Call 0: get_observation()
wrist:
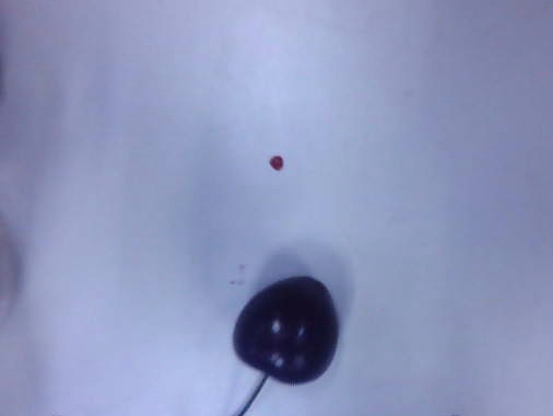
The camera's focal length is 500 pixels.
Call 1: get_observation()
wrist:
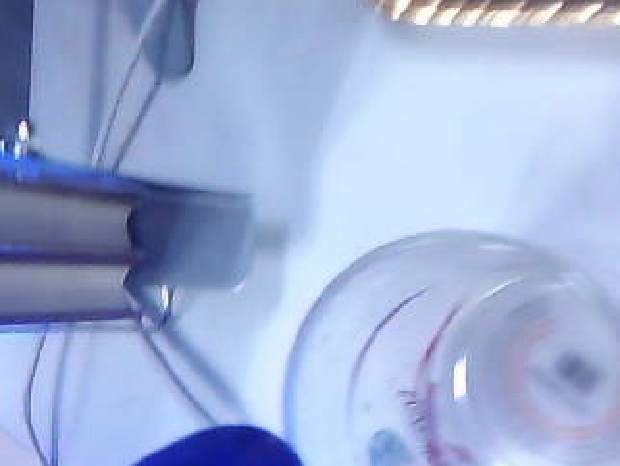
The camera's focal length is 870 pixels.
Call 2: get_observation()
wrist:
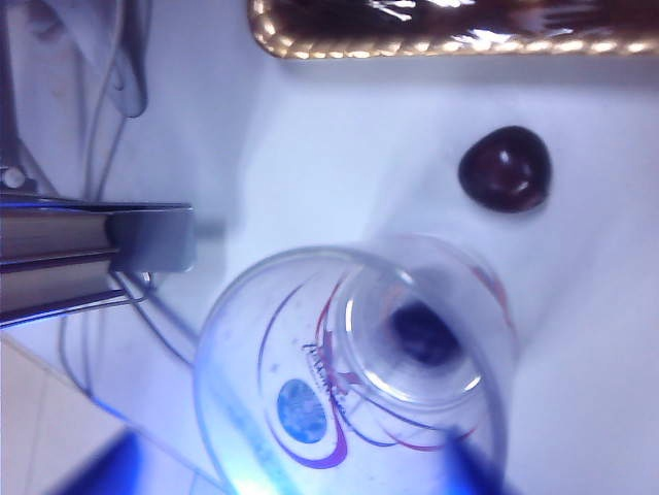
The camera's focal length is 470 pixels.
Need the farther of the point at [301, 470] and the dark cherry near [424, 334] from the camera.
the dark cherry near [424, 334]
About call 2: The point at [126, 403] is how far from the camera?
~267 mm
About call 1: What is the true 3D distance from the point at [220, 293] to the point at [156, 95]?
~82 mm
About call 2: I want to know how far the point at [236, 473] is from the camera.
~130 mm
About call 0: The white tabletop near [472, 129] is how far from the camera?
~153 mm
